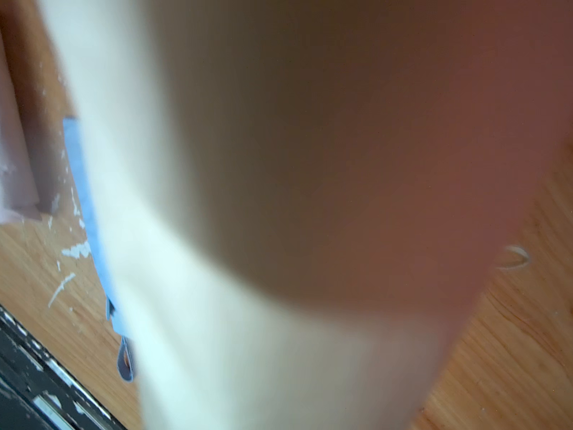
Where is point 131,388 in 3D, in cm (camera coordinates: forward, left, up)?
(25.9, 17.3, -17.9)

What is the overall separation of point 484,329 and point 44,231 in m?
0.445

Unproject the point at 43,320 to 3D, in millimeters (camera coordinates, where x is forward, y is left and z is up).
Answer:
(247, 267, -108)

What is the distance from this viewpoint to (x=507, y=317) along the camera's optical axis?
0.794 ft

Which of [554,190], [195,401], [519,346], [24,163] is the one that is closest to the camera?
[195,401]

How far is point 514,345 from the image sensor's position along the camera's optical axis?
0.246 m

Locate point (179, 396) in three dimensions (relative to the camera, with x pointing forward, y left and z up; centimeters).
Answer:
(26.3, 11.9, -18.8)

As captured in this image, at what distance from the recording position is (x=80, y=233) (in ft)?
0.762

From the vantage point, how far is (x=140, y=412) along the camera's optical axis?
263 mm

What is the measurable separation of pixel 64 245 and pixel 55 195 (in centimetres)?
4.9

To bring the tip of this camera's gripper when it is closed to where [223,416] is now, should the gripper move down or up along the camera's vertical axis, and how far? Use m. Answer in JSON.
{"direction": "down", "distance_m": 0.066}

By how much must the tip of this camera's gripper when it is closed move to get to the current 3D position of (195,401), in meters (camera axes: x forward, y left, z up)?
(-0.033, 0.018, 0.003)

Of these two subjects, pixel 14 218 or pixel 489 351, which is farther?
pixel 489 351

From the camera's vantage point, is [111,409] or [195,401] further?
[111,409]

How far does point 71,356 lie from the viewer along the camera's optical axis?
253 millimetres

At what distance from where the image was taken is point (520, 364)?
0.249 meters

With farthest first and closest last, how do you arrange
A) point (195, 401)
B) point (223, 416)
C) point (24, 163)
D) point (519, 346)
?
1. point (519, 346)
2. point (24, 163)
3. point (223, 416)
4. point (195, 401)

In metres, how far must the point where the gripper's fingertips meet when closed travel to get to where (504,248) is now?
0.249

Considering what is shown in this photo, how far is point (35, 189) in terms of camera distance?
21.3cm

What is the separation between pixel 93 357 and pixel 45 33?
30.7 centimetres

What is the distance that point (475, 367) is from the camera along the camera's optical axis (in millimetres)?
250

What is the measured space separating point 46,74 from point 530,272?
1.573 feet

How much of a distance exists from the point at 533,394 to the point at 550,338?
55mm

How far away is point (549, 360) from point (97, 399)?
1.522 ft

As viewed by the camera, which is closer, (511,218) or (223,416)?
(223,416)

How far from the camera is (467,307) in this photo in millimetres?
249

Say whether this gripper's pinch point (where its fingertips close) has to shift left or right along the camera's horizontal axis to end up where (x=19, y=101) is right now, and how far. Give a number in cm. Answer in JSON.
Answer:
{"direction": "left", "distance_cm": 25.2}
